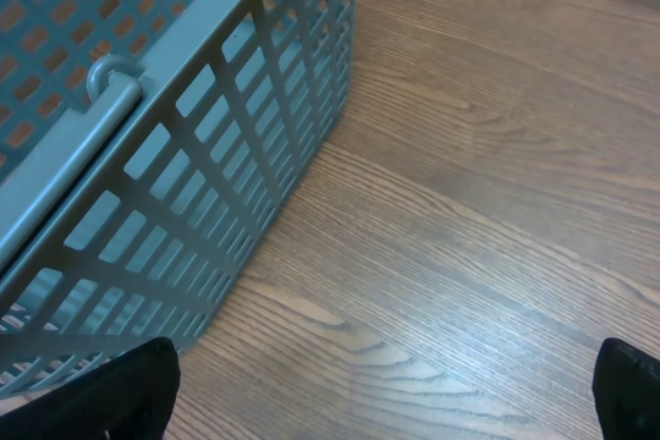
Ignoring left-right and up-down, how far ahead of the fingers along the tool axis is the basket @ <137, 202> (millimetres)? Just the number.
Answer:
92
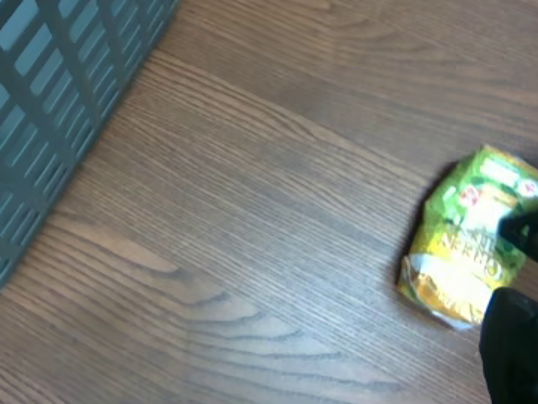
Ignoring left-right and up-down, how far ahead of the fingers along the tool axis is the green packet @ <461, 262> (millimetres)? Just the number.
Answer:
199
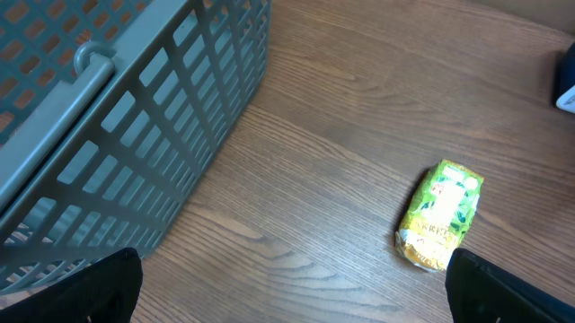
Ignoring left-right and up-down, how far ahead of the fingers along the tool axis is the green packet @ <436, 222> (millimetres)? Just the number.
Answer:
209
